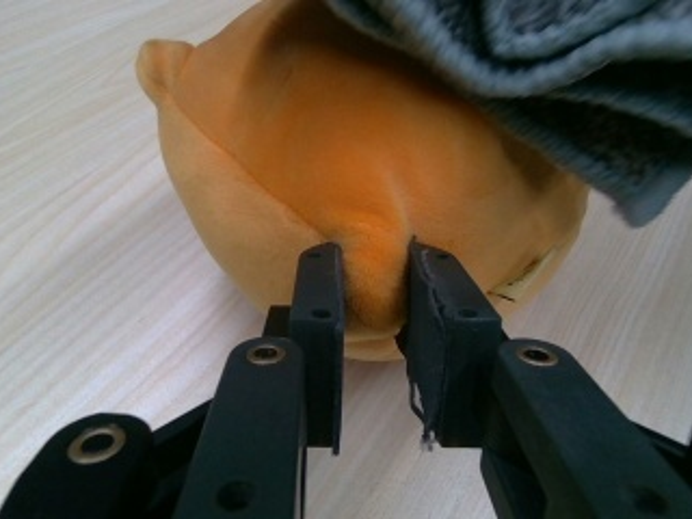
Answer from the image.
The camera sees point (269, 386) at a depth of 0.06m.
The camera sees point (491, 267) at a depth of 0.13m.
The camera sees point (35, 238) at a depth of 0.20m.
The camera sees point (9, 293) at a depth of 0.18m.
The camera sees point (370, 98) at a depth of 0.11m.
